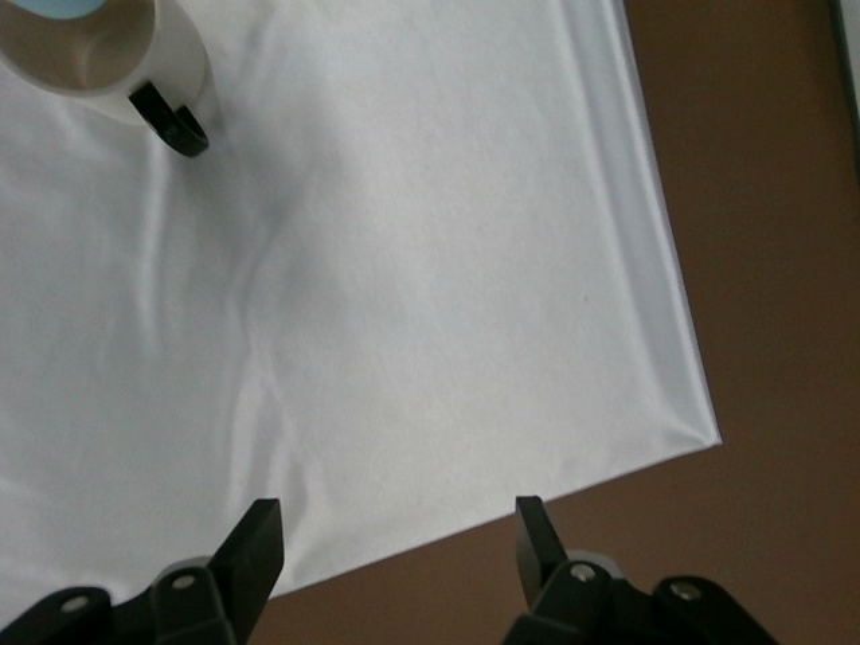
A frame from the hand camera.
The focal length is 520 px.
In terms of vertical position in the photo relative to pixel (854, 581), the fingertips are further up.
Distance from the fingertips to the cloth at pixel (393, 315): 240 mm.
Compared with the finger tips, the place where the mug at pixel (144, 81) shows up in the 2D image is higher.
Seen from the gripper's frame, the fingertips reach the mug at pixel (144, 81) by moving 146 mm to the left, 178 mm up and 140 mm forward.
